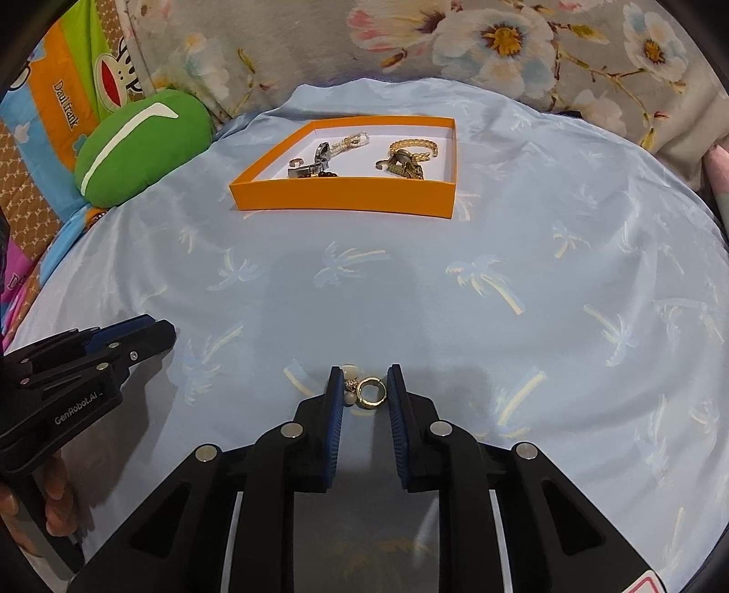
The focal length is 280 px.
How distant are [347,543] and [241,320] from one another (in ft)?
0.44

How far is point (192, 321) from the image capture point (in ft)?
0.54

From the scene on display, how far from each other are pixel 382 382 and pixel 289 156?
31.1cm

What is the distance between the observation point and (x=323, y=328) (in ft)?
0.50

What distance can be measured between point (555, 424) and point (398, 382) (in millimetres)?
80

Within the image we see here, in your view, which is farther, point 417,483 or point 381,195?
point 381,195

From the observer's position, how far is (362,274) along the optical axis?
0.577 ft

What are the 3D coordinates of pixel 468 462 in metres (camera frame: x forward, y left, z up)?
(0.063, -0.027, -0.041)

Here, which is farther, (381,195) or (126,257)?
(126,257)

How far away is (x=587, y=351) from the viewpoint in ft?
0.40

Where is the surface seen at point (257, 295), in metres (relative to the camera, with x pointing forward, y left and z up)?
(0.173, 0.071, 0.007)

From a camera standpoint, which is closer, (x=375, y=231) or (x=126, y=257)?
(x=375, y=231)

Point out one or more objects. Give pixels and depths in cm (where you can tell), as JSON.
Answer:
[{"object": "green cushion", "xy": [141, 146]}, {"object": "silver watch", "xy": [315, 164], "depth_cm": 27.9}, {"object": "cartoon-print blanket", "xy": [59, 105]}, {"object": "orange tray", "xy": [342, 199], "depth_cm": 21.7}, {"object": "gold watch", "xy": [408, 160], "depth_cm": 25.6}]

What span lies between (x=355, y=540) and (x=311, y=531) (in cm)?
1.8

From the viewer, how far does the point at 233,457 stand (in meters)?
0.07

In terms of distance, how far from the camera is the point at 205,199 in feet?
0.94

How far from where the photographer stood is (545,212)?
20.4 centimetres

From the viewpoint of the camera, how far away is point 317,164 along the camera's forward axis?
279 mm
